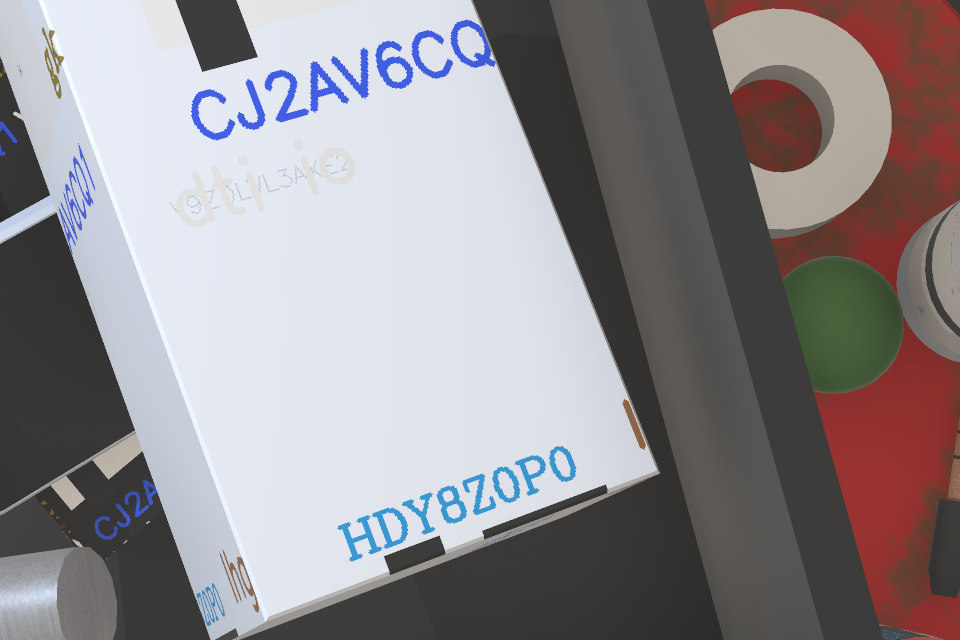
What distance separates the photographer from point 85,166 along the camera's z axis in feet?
1.424

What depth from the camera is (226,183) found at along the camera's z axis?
427 mm

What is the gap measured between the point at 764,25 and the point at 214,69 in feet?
0.669

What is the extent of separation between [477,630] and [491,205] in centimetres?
17.3

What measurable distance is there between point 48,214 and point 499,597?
17.9cm

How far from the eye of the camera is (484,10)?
591 millimetres

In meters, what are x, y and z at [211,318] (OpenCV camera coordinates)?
(-0.057, 0.000, 0.419)

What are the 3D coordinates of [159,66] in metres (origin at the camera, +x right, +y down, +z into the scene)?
(-0.070, -0.056, 0.429)

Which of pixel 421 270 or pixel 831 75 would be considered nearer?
pixel 421 270

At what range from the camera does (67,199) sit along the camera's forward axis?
0.465 m

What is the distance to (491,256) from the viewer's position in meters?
0.441

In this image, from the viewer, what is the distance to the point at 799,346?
0.414m

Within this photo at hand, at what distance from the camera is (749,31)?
575 mm

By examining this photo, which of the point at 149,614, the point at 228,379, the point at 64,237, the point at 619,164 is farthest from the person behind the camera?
the point at 149,614

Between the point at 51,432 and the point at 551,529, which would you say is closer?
the point at 51,432

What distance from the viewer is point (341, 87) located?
1.446ft

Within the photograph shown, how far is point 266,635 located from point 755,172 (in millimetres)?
196

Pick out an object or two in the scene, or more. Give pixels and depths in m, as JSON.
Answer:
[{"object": "ball", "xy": [844, 322], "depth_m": 0.546}]
